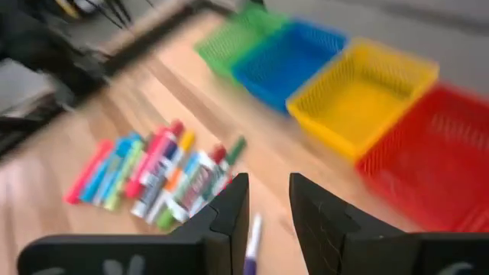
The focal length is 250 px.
### Given the gripper's current pointing direction, how far ahead of the fingertips is the yellow bin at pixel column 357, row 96 in centimetres? No need to be exact.
27 cm.

### Left/right offset of the yellow bin with respect to the end effector in centimetres? No need to be exact.
Right by 15 cm.

